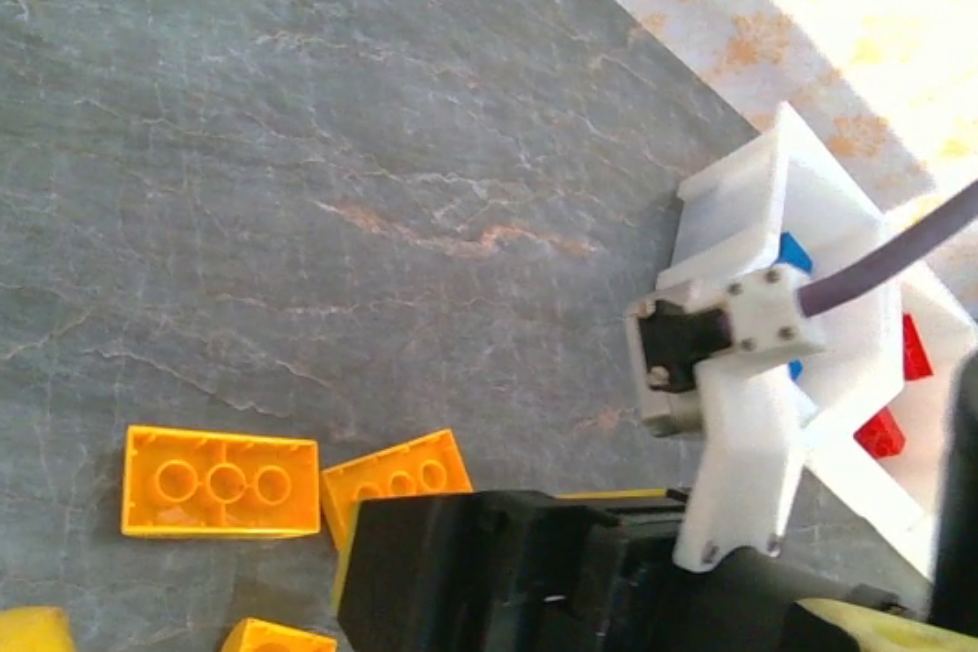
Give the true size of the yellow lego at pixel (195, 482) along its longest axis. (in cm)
6.3 centimetres.
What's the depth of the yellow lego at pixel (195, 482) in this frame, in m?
It's 0.226 metres away.
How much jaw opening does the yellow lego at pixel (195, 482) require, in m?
I'd put it at 0.032 metres.
